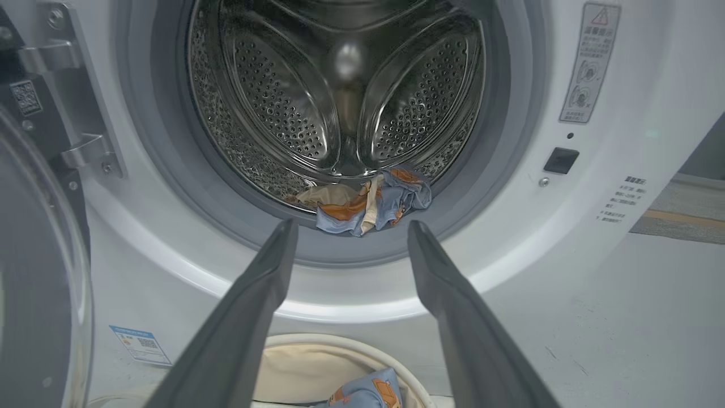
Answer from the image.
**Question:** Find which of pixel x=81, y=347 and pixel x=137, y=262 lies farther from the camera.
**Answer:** Pixel x=137, y=262.

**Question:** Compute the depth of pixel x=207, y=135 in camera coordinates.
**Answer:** 305 millimeters.

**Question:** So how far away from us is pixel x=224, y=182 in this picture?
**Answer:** 312 millimeters.

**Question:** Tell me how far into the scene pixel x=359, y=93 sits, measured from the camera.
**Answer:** 542 millimeters.

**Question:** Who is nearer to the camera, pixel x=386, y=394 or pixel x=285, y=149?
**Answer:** Pixel x=386, y=394.

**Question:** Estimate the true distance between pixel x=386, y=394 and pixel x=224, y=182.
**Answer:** 297 millimeters.

